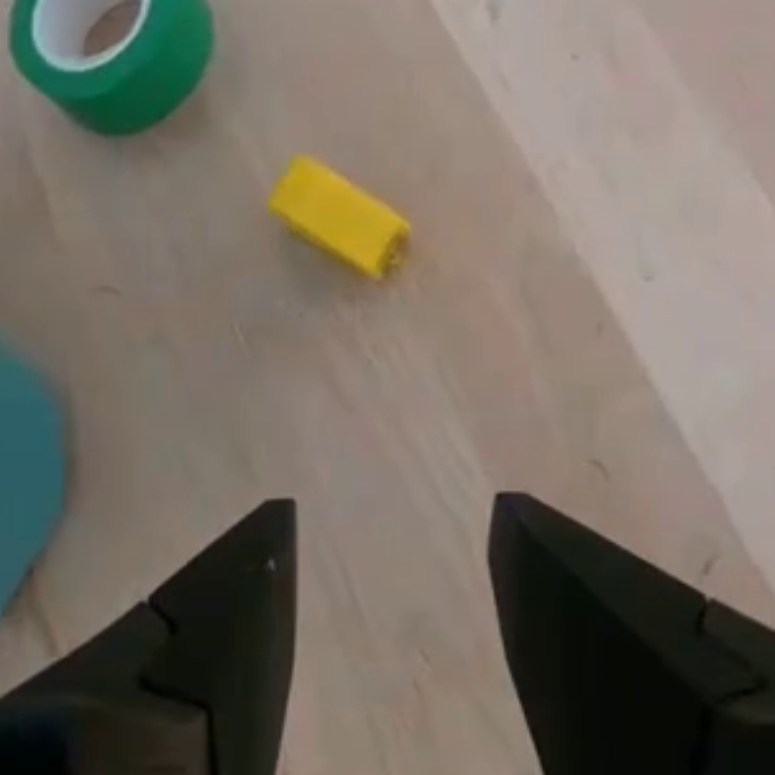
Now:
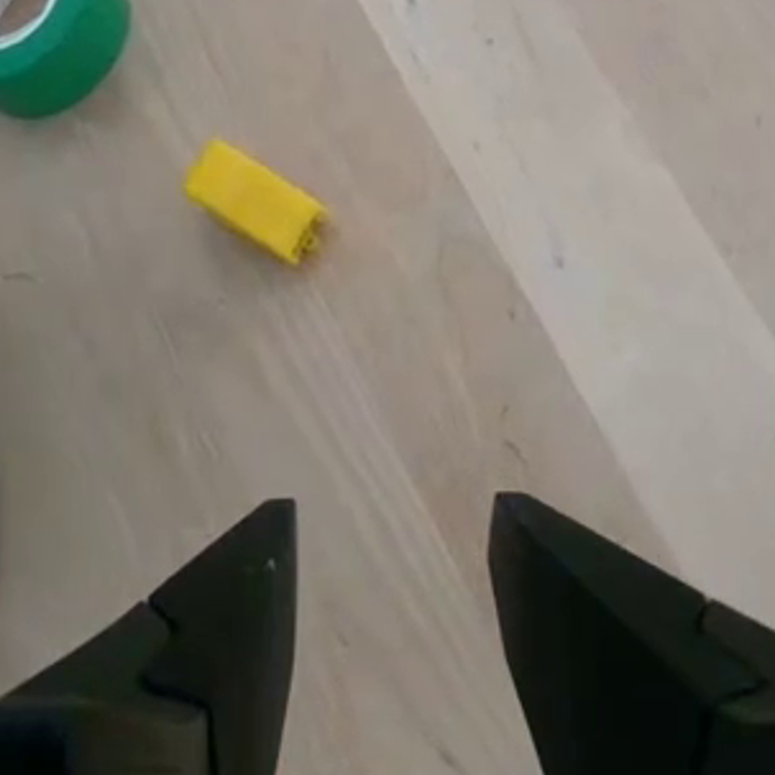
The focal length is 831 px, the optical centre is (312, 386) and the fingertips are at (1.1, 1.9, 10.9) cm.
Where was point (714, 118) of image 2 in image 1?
out of view
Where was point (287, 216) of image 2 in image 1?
[371, 231]
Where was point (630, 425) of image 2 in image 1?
[720, 443]
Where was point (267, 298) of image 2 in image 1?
[348, 309]
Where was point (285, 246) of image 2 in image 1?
[368, 261]
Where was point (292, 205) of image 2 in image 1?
[377, 221]
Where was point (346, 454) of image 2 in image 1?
[424, 461]
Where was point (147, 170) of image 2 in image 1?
[230, 186]
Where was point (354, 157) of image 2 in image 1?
[437, 173]
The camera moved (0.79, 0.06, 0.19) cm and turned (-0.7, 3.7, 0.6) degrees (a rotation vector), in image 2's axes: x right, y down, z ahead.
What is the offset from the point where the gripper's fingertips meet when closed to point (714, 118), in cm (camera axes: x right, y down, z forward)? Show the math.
In image 1: out of view, so can't triangulate
Depth ~ 21.2 cm
Right of the camera ~ 10.4 cm
Down from the camera ~ -6.9 cm
Offset = (right, down, depth) - fingertips = (10.4, -6.9, 21.2) - (1.1, 1.9, 10.9) = (9.3, -8.8, 10.3) cm
Between the fingers? no
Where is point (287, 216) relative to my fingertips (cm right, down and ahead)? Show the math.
In image 1: (371, 231)
Lens distortion: small
With the camera's turn undone = (371, 231) rotated by (0.7, -3.7, -0.6) degrees = (316, 221)
Shift in x = 316 - 287 = 29 px
Pixels from centre = 316 - 312 = 4 px
Depth = (focal length * move right - pixels from centre * move ahead) / shift = (831 * 0.79 - 4 * 0.19) / 29 = (656.49 - 0.76) / 29 = 655.73 / 29 = 22.6 cm
Right of the camera = (x - centre x) * depth / focal length = (287 - 312) * 22.6 / 831 = -0.7 cm
Down from the camera = (y - centre y) * depth / focal length = (216 - 386) * 22.6 / 831 = -4.6 cm
Offset = (right, down, depth) - fingertips = (-0.7, -4.6, 22.6) - (1.1, 1.9, 10.9) = (-1.8, -6.5, 11.7) cm
Between the fingers? no
